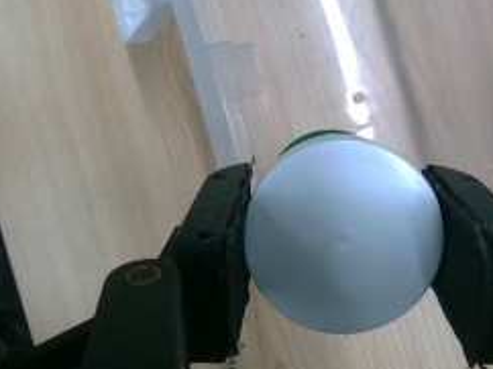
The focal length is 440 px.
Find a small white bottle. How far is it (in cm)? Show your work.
Position in the image: (343, 239)
Edges: (245, 234), (443, 234)
Size in pixels = 443 − 245 = 198 px
Real size ≈ 3.9 cm
Distance = focal length × real size ÷ size in pixels = 440 × 3.9 ÷ 198 = 8.7 cm
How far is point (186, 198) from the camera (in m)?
0.256
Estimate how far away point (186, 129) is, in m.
0.256
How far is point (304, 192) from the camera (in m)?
0.084
